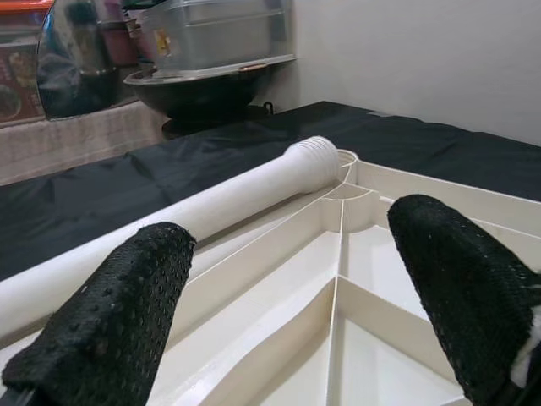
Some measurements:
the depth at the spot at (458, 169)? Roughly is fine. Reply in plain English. Measured from the camera, the spot at (458, 169) is 15 in away.
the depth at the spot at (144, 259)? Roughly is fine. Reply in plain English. Measured from the camera, the spot at (144, 259) is 3 in away.
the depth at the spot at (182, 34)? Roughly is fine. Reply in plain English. Measured from the camera, the spot at (182, 34) is 26 in away.
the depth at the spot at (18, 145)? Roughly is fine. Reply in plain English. Measured from the camera, the spot at (18, 145) is 32 in away.
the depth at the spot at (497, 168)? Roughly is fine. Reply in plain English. Measured from the camera, the spot at (497, 168) is 15 in away.
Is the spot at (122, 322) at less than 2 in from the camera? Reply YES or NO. NO
